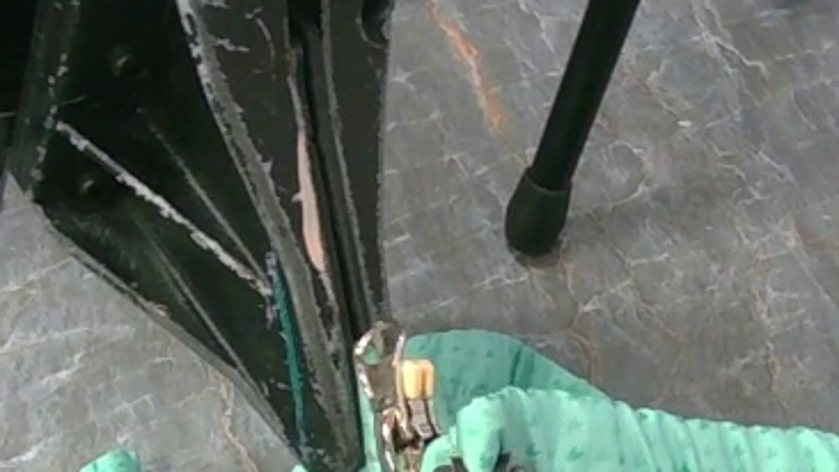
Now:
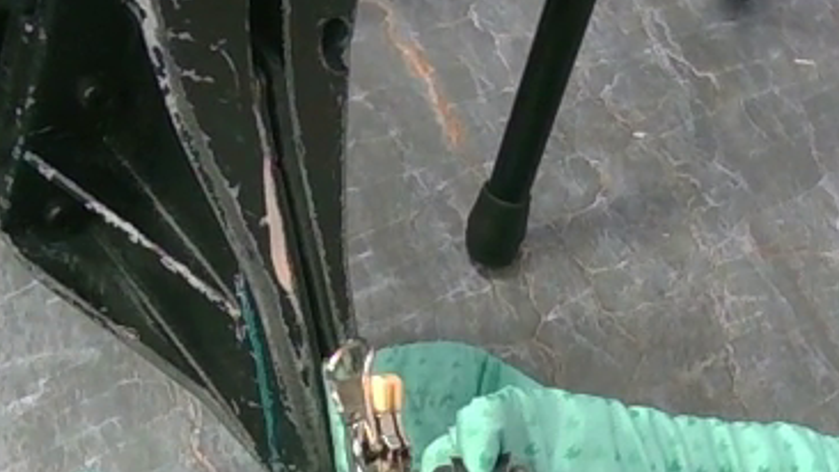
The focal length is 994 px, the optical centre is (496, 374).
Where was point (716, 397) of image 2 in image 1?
[754, 395]
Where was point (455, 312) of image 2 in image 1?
[491, 300]
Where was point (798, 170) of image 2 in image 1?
out of view
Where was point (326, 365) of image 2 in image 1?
[356, 348]
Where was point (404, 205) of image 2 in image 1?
[443, 189]
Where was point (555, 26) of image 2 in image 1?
[604, 11]
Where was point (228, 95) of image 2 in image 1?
[262, 65]
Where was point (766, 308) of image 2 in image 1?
[809, 305]
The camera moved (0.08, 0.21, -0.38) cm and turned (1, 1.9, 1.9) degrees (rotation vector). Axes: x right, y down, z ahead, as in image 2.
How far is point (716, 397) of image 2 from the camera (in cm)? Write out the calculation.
Same point in image 1: (754, 395)
Lens distortion: small
Corrected for the turn = (754, 395) rotated by (-1, -1.9, -1.9) degrees = (720, 404)
Parallax in y = 404 - 397 = 7 px, too small to triangulate
Depth: about 30.2 cm
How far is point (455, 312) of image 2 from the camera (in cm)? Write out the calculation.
Same point in image 1: (491, 300)
Lens distortion: small
Corrected for the turn = (491, 300) rotated by (-1, -1.9, -1.9) degrees = (456, 318)
Parallax in y = 318 - 312 = 6 px, too small to triangulate
Depth: about 31.4 cm
